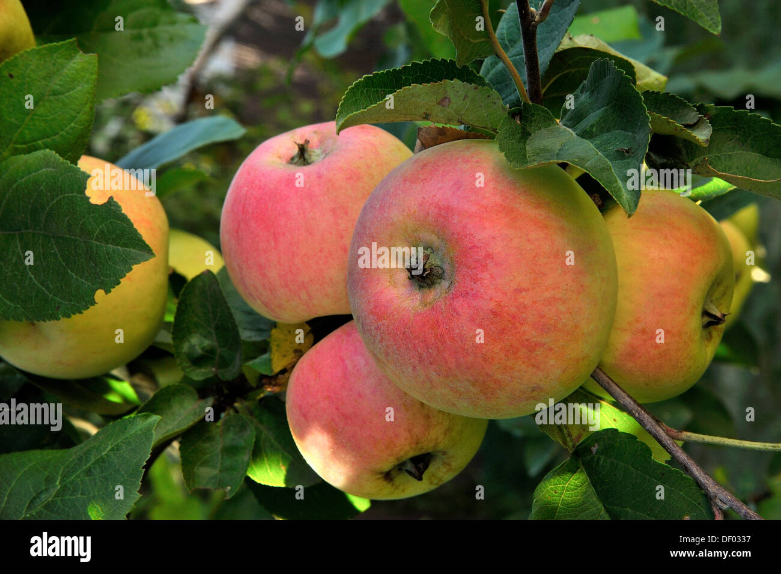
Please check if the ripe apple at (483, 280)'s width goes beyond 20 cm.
No
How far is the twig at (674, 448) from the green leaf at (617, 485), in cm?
~2.2 cm
